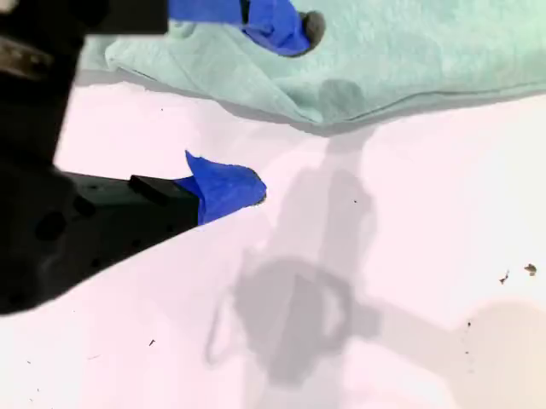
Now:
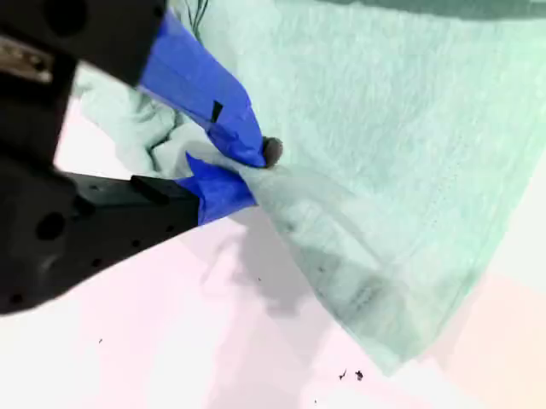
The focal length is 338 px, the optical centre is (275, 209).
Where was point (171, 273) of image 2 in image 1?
[232, 259]
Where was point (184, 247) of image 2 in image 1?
[248, 221]
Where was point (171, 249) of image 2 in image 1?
[230, 229]
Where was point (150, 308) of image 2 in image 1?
[202, 313]
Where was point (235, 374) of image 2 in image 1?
[344, 360]
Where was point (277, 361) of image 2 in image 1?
[411, 320]
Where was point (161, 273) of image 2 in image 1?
[217, 262]
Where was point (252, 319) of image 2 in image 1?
[362, 275]
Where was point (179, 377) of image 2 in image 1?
[253, 393]
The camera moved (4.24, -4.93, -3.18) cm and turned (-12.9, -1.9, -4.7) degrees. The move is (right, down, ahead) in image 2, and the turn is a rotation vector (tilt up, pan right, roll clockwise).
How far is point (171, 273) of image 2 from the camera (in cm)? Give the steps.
Same point in image 1: (232, 259)
Lens distortion: small
Corrected for the turn = (232, 259) rotated by (12.9, 1.9, 4.7) degrees = (243, 179)
Parallax in y = 179 - 273 = -94 px
Pixels from centre = 179 - 209 = -30 px
Depth = (focal length · move down - pixels from centre · move ahead) / parallax = (338 · (-4.93) - (-30) · (-3.18)) / (-94) = (-1666.34 - 95.4) / (-94) = -1761.74 / (-94) = 18.7 cm
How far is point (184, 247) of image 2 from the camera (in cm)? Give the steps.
Same point in image 1: (248, 221)
Lens distortion: small
Corrected for the turn = (248, 221) rotated by (12.9, 1.9, 4.7) degrees = (261, 142)
Parallax in y = 142 - 247 = -105 px
Pixels from centre = 142 - 209 = -67 px
Depth = (focal length · move down - pixels from centre · move ahead) / parallax = (338 · (-4.93) - (-67) · (-3.18)) / (-105) = (-1666.34 - 213.06) / (-105) = -1879.4 / (-105) = 17.9 cm
